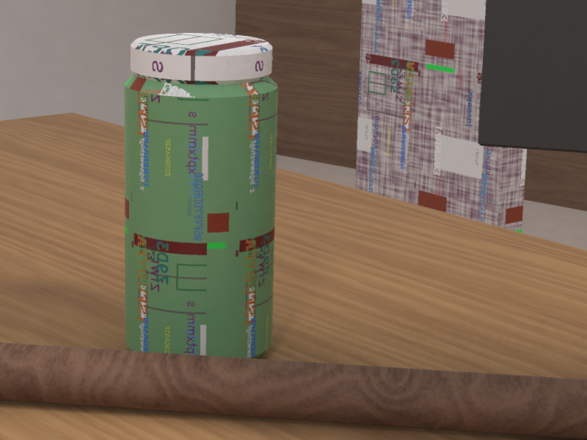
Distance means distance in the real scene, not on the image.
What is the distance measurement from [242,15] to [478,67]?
220.9 cm

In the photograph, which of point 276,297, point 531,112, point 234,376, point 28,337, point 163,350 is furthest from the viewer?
point 276,297

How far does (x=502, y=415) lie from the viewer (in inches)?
24.55

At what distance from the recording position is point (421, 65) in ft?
7.410

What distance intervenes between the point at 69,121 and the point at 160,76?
645mm

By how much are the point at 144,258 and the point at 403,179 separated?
1.650 metres

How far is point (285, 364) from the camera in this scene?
2.102 feet

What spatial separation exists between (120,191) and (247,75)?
39.5cm

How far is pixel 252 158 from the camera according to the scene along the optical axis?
0.681 metres

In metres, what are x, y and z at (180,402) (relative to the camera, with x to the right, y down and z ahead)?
(-0.048, 0.077, 0.640)

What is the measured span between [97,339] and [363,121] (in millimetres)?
1653

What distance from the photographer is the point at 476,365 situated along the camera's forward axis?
2.363 ft

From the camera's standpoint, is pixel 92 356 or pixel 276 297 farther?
pixel 276 297

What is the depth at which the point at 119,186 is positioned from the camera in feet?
3.494

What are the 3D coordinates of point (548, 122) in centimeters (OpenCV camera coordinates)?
(8.9, -3.4, 52.7)

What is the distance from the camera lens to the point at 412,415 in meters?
0.629

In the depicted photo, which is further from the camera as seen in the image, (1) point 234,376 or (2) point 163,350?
(2) point 163,350

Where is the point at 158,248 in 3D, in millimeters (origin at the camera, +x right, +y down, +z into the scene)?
(-62, 13, 685)

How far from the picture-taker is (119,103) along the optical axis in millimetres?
4007

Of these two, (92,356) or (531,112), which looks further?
(92,356)

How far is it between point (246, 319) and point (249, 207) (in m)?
0.054

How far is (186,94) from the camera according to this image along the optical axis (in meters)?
0.665

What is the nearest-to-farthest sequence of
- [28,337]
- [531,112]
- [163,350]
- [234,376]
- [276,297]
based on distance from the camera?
[531,112], [234,376], [163,350], [28,337], [276,297]
